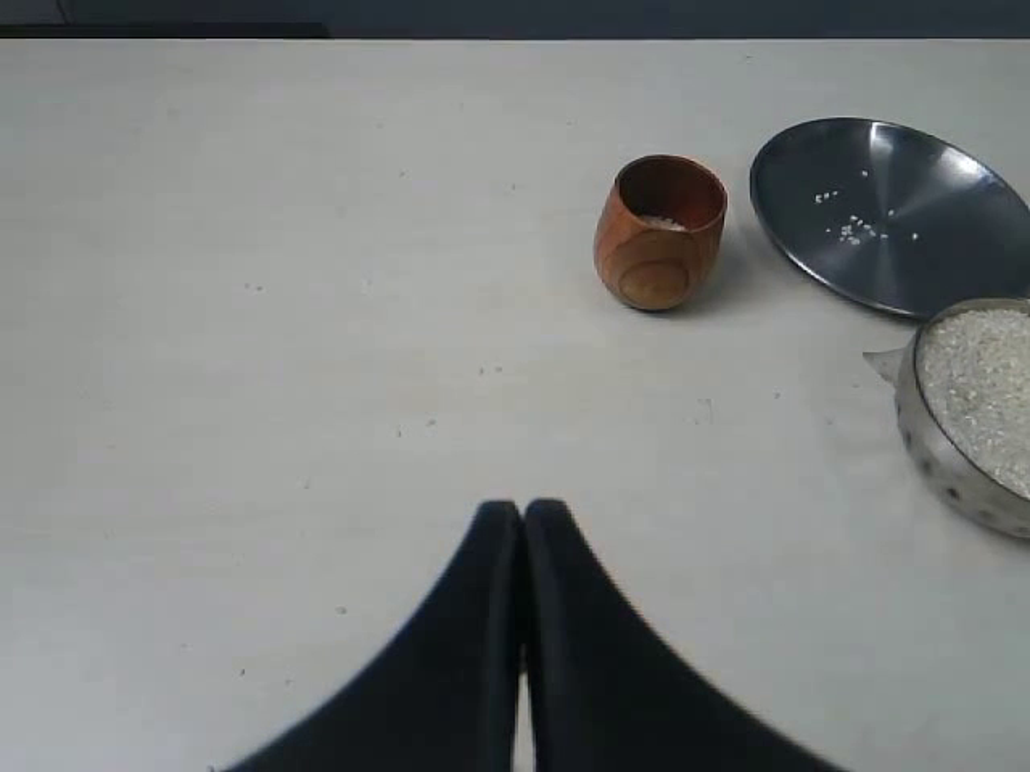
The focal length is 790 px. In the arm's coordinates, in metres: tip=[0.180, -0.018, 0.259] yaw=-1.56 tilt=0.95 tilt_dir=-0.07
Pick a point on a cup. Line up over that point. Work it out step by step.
Cup: pixel (660, 250)
Where the gripper would land: (446, 769)
Error right in the picture ≈ 0.106 m
Error up in the picture ≈ 0.257 m
Picture right, in the arm's axes = (cos(yaw), sin(yaw)) = (cos(-1.56), sin(-1.56)) = (0.011, -1.000)
Picture up, in the arm's axes = (-sin(yaw), cos(yaw)) = (1.000, 0.011)
Move = error right × picture right + error up × picture up = 0.106 × (0.011, -1.000) + 0.257 × (1.000, 0.011) = (0.258, -0.103) m
Goal = tip + move = (0.180, -0.018) + (0.258, -0.103) = (0.438, -0.121) m
Length of the move = √(0.258² + (-0.103)²) = 0.278 m
Already lined up (within 0.02 m)? 0.278 ≥ 0.02, so no
